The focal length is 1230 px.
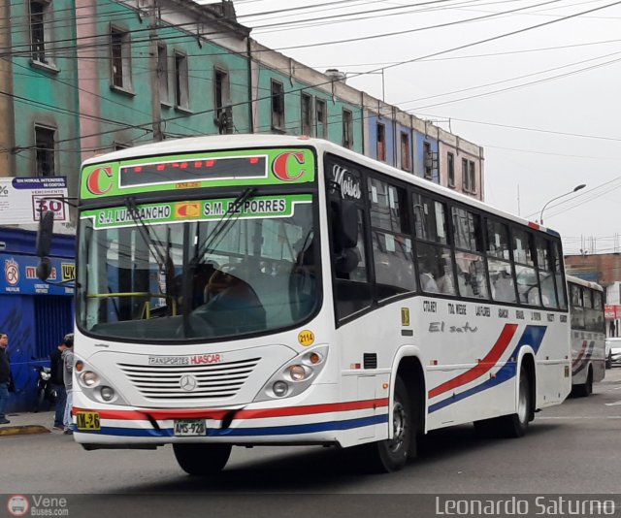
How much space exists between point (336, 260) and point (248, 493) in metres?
2.21

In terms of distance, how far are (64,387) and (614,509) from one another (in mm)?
13907

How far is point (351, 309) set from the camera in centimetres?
1108

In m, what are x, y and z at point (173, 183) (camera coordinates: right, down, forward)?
(-1.24, -0.68, 11.09)

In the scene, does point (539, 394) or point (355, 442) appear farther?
point (539, 394)

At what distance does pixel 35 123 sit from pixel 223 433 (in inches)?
776

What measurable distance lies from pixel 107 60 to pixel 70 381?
42.1ft

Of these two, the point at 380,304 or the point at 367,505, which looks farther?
the point at 380,304

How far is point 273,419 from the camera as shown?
33.9ft

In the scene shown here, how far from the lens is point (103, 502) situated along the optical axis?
34.4 ft

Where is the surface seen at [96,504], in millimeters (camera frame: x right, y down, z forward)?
(-1802, 2071, 10344)

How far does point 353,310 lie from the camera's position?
1112 centimetres

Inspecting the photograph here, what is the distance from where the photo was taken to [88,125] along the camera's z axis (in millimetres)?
30484

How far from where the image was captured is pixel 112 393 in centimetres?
1089

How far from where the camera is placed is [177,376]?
10.6 meters

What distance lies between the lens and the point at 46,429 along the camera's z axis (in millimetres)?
21969

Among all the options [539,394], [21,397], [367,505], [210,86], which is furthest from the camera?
[210,86]

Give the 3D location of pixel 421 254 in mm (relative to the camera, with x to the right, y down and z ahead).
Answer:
(1198, -47, 13250)

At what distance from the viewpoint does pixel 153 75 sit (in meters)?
31.0

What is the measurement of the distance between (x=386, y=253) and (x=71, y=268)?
19.7 metres

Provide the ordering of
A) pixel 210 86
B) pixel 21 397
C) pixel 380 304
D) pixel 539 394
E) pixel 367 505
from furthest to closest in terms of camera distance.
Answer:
pixel 210 86, pixel 21 397, pixel 539 394, pixel 380 304, pixel 367 505

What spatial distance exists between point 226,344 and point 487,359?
583 centimetres

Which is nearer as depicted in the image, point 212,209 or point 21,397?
point 212,209
